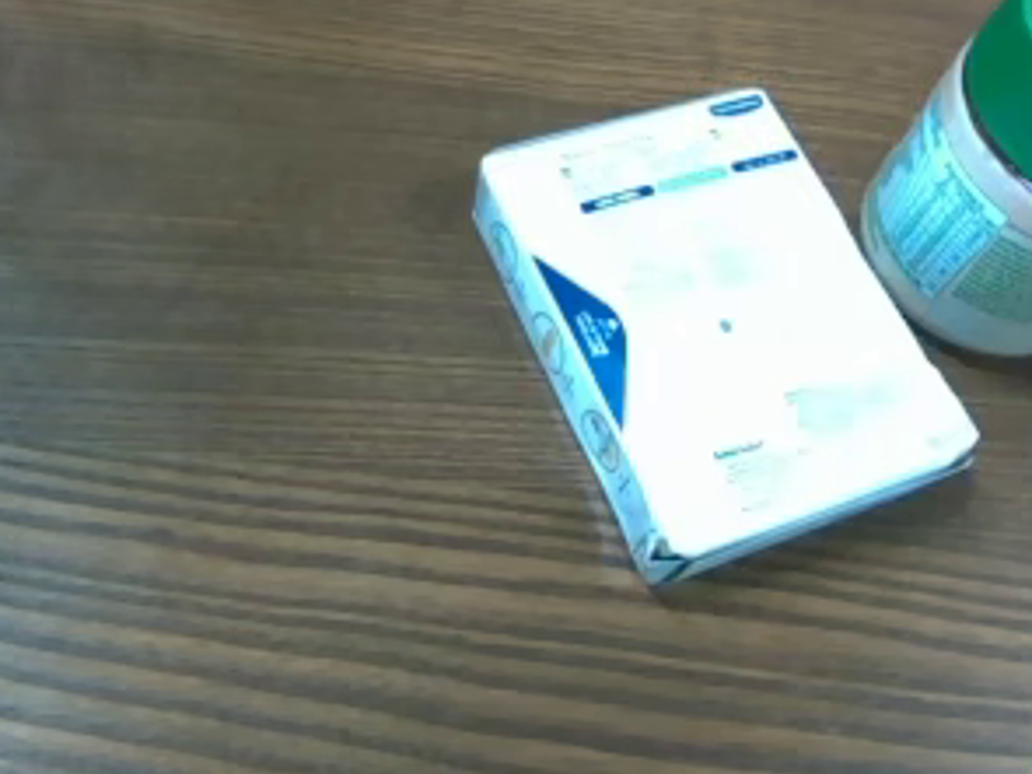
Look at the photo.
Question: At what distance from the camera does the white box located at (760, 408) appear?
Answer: about 0.252 m

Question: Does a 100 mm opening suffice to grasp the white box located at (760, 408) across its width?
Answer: yep

